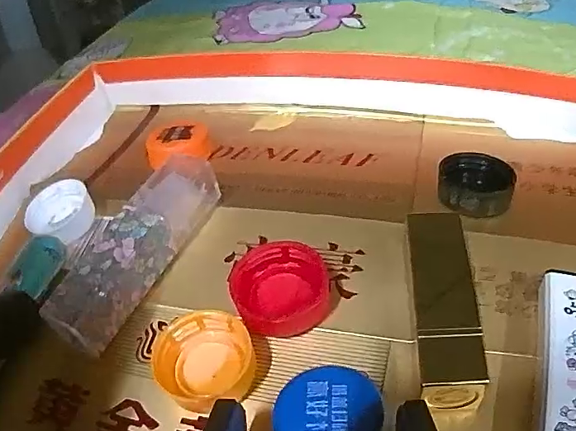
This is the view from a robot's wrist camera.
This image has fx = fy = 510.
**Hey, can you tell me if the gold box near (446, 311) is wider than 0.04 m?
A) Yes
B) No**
B

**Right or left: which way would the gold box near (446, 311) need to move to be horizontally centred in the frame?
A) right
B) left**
B

